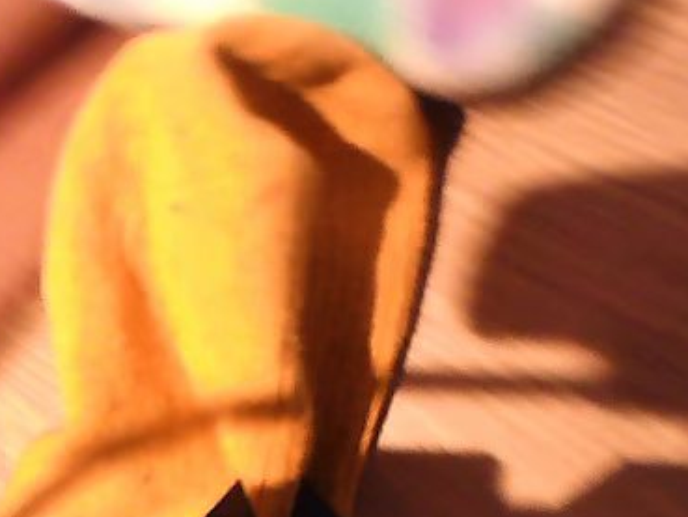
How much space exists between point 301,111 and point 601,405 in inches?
2.39

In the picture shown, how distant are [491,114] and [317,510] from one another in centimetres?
6.5

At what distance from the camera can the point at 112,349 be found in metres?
0.12

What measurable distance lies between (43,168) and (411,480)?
0.251 feet

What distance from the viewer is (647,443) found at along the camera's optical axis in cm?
12.4

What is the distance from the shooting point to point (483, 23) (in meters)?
0.11

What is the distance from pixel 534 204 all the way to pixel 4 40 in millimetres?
83

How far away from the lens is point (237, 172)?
4.51 inches

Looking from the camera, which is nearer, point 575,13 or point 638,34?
point 575,13

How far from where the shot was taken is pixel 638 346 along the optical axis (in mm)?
127

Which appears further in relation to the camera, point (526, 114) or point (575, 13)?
point (526, 114)

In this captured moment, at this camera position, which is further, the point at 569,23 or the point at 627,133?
the point at 627,133

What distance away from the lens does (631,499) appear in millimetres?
124

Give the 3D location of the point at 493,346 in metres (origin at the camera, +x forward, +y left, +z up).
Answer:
(0.130, -0.022, -0.013)

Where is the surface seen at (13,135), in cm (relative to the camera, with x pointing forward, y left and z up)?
(13.4, 5.3, 2.0)

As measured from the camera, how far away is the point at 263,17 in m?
0.11

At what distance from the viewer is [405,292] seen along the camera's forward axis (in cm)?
12.7

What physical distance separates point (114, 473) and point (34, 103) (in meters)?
0.06

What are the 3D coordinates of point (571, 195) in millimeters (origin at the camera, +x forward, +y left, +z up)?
(131, -34, 9)

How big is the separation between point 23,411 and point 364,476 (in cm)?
6.0

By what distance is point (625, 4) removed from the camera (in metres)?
0.13
